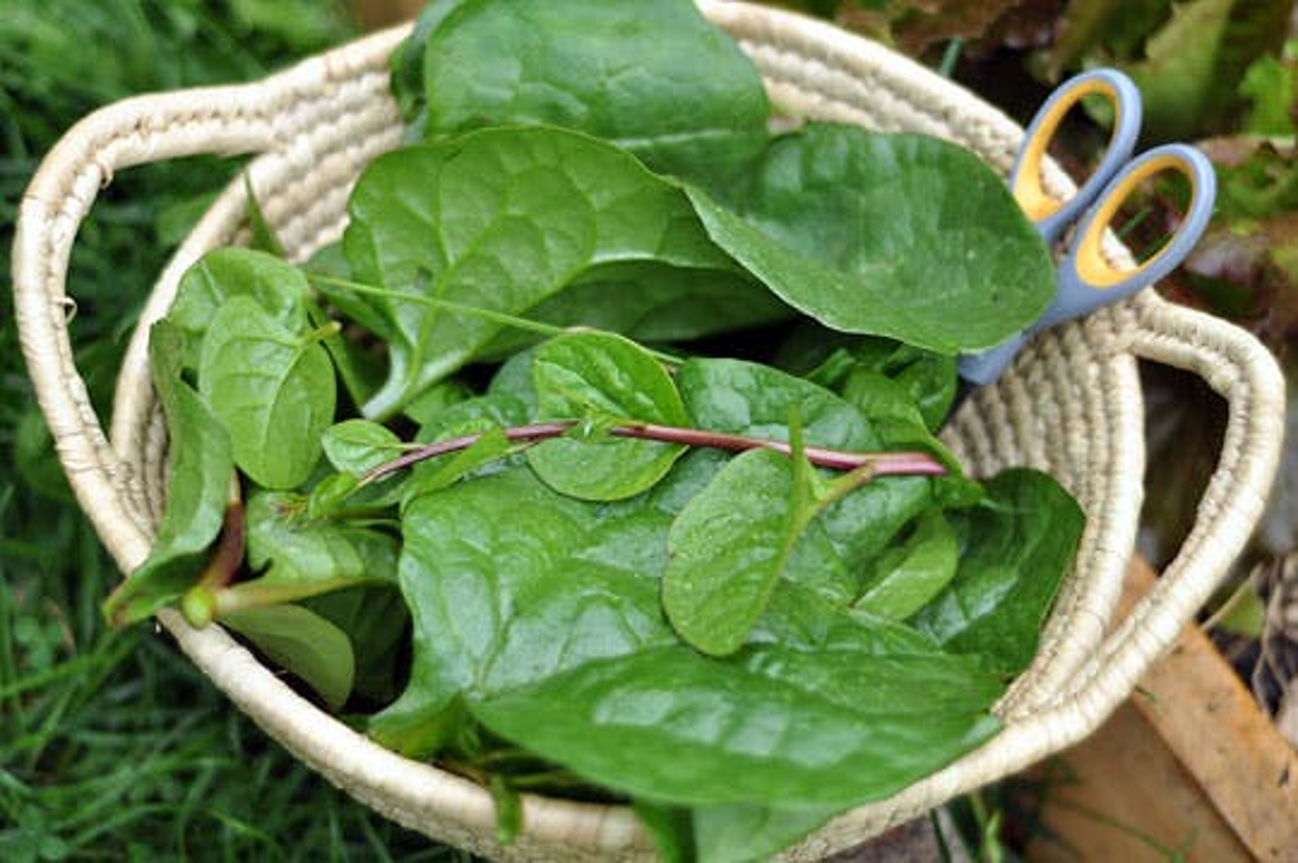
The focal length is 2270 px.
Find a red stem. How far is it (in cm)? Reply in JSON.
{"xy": [691, 441], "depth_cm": 68.5}
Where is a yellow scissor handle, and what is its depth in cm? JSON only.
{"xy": [1046, 133], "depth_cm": 75.1}
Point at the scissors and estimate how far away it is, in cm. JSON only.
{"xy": [1094, 210], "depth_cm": 72.9}
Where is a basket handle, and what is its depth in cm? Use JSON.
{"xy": [70, 207], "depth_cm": 68.9}
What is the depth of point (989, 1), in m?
0.865
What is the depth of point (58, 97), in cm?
93.1
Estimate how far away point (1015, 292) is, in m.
0.718
